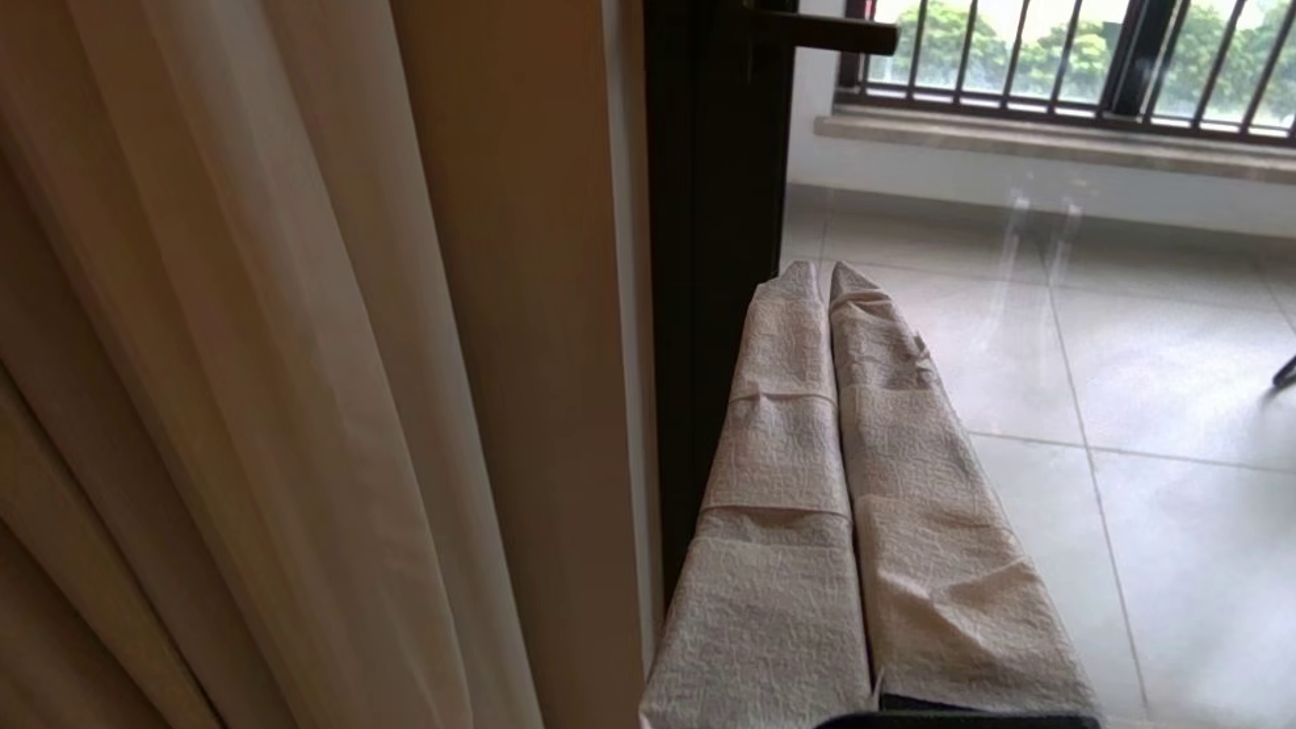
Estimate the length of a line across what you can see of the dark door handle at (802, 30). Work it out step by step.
Actual size ~ 8.9 cm
Edge pixels: (751, 25), (896, 40)
Size in pixels = sqrt((896 - 751)**2 + (40 - 25)**2) = 146 px
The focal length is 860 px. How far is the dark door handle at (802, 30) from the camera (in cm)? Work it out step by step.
Distance from the camera = focal length * actual size / size in pixels = 860 * 8.9 / 146 = 52.4 cm
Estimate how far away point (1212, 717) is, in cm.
126.6
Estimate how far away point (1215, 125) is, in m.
2.03
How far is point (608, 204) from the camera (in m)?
0.58
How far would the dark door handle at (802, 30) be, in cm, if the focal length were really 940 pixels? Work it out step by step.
Distance from the camera = focal length * actual size / size in pixels = 940 * 8.9 / 146 = 57.3 cm
